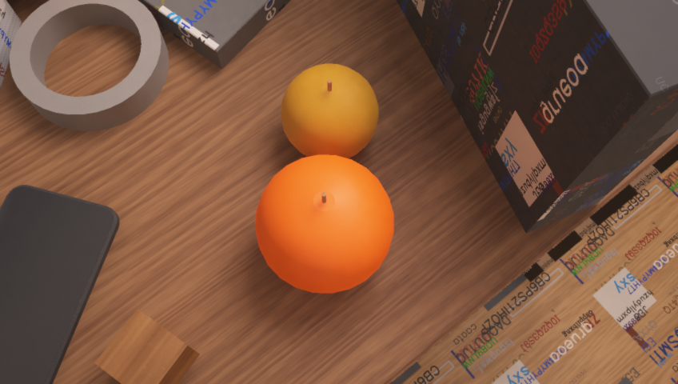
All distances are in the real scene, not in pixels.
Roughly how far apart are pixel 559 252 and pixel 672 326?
32.6 cm

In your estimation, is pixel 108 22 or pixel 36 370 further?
pixel 108 22

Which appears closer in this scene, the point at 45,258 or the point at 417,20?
the point at 45,258

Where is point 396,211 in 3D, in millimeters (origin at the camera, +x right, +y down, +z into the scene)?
(39, 13, 428)

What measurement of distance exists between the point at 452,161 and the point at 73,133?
26.3cm

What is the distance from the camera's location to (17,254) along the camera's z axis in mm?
405

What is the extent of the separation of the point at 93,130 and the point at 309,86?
162mm

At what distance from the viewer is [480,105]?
0.416 meters

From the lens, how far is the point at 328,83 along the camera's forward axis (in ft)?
1.263

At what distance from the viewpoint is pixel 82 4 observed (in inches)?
18.01

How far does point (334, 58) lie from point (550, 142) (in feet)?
0.607

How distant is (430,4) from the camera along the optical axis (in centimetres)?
43.1

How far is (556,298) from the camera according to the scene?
3.930 feet

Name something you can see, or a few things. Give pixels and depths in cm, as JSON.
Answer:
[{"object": "block", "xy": [146, 354], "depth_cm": 35.6}]

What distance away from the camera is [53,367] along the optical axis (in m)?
0.381

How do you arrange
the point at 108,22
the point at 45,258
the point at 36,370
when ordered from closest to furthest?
the point at 36,370, the point at 45,258, the point at 108,22

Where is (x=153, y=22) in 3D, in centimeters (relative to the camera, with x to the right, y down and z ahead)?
(-13.1, -11.9, 45.2)

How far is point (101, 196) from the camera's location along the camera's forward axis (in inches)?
16.90
